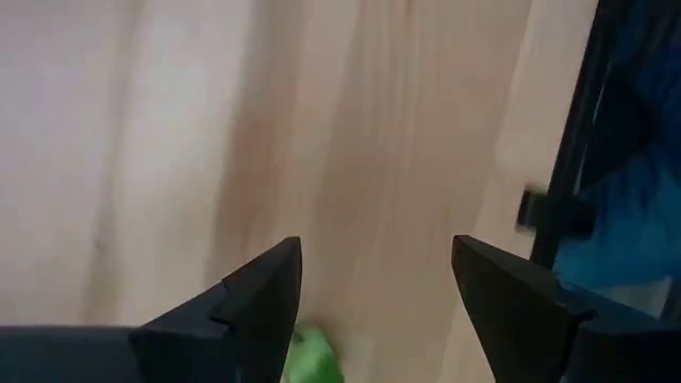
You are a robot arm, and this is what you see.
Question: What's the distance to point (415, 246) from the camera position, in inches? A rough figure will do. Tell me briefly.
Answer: Point (415, 246) has a depth from the camera of 8 in.

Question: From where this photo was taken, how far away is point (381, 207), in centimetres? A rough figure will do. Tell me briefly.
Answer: The camera is separated from point (381, 207) by 18 cm.

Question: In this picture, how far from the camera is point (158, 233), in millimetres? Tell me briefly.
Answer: The camera sees point (158, 233) at a depth of 154 mm.

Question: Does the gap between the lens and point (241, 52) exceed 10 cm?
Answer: Yes.

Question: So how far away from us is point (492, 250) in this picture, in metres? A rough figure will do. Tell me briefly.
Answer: The distance from the camera to point (492, 250) is 0.09 m.

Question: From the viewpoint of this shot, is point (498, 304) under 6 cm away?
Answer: No.

